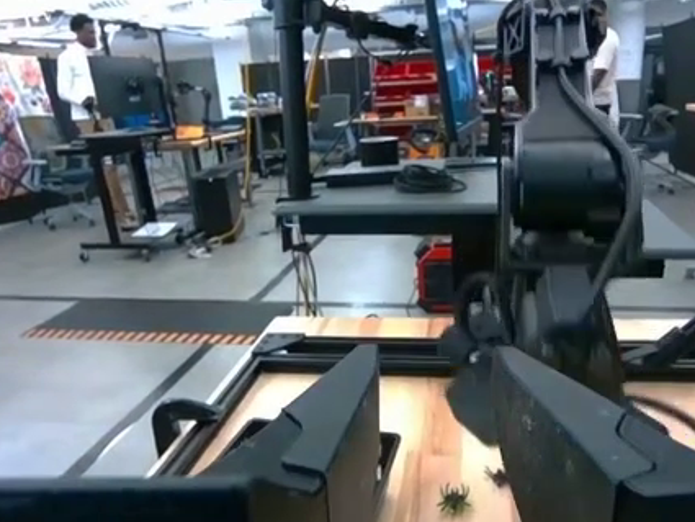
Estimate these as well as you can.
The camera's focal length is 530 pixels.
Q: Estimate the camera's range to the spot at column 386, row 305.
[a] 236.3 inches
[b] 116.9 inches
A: b
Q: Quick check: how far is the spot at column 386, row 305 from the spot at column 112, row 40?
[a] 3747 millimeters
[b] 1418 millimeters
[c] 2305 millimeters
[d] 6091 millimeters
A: a
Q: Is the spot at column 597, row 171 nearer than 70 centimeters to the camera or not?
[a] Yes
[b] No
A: a
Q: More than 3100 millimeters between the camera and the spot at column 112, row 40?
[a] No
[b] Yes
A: b
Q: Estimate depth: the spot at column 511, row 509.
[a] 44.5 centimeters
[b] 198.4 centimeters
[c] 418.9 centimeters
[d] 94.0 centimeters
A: a
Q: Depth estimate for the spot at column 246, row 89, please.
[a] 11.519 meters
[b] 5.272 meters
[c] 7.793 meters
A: b
